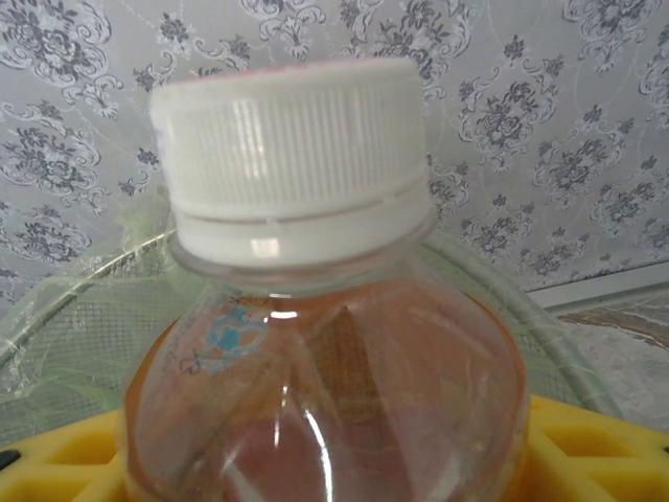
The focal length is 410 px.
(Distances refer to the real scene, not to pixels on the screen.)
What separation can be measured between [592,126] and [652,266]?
23.5cm

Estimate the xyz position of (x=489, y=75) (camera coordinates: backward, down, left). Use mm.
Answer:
(-243, -105, -92)

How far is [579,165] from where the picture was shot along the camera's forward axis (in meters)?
0.310

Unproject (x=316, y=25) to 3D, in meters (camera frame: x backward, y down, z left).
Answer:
(-0.210, -0.117, 0.010)

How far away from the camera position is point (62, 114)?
23.2 centimetres

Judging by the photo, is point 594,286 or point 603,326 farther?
point 594,286

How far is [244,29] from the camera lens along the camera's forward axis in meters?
0.208

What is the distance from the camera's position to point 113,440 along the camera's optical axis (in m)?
0.071

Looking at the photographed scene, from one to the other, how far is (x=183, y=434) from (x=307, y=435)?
21 millimetres

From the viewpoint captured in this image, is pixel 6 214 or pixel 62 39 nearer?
pixel 62 39

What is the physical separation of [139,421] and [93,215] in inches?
10.64

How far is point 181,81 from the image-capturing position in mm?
224

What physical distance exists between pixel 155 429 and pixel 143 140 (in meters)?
0.224

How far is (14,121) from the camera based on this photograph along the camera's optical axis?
0.232 meters

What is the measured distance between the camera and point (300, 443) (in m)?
0.061

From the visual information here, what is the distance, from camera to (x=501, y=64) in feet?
0.781

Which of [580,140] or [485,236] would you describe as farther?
[485,236]
